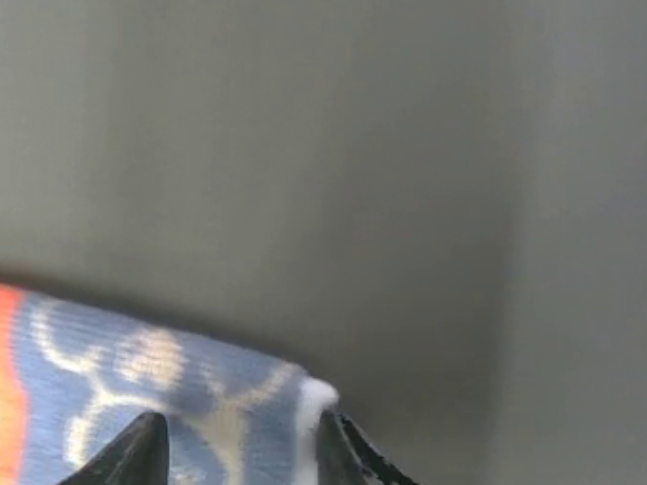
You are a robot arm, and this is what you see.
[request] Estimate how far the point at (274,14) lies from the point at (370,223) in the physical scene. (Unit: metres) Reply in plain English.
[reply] Measured point to point, the point at (370,223) and the point at (274,14) are 0.044 meters apart.
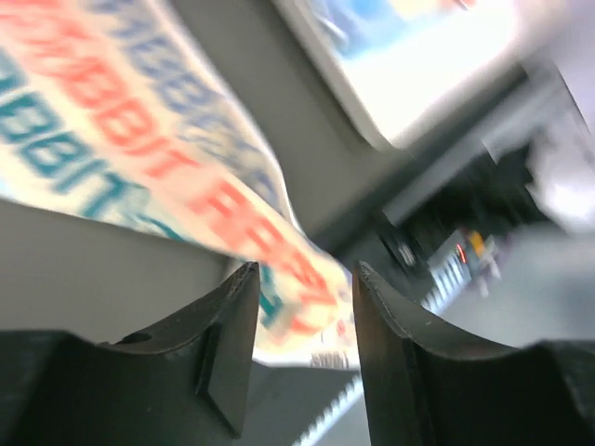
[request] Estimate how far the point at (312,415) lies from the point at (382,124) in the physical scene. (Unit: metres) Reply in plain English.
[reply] Measured point to point, the point at (382,124) and the point at (312,415) are 0.308 meters apart.
